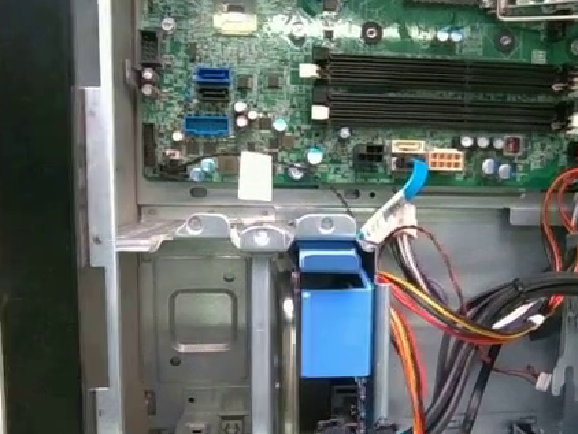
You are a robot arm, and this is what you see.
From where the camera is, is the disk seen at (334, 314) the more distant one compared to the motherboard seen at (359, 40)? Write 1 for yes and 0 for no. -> 0
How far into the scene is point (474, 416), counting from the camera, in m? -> 0.311 metres
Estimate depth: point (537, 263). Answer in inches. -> 12.8 inches
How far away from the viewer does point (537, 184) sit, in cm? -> 31.1 centimetres
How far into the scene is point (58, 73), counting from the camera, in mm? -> 133 millimetres
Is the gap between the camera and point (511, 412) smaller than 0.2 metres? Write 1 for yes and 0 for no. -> 0
